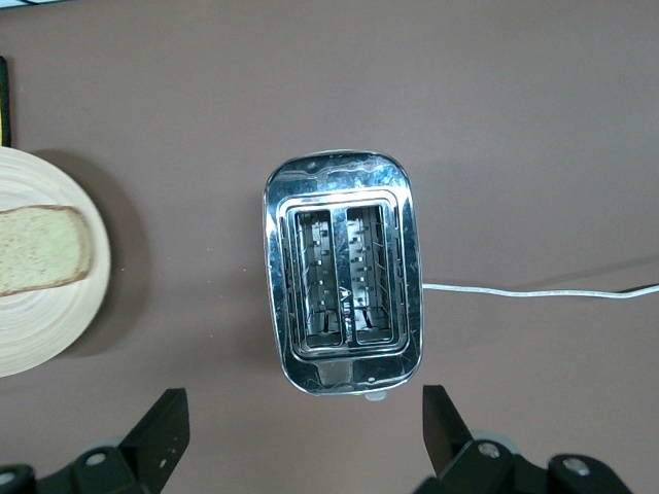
The distance from the camera to the spot at (x=102, y=455) comes out to eleven centimetres.
Between the toaster located at (x=344, y=272) and the spot at (x=481, y=228), the one that comes first in depth is the toaster located at (x=344, y=272).
Between the spot at (x=166, y=404) and the spot at (x=106, y=472), the one more in the foreground is the spot at (x=106, y=472).
In this image, the depth of the spot at (x=54, y=398) is roughly fifty-nine centimetres.
The toaster located at (x=344, y=272) and the spot at (x=106, y=472) sit about thirty-one centimetres from each other.
The scene depth at the spot at (x=640, y=153) is fifty-seven centimetres.
The distance from the camera to the spot at (x=416, y=151) comes out to fifty-seven centimetres.
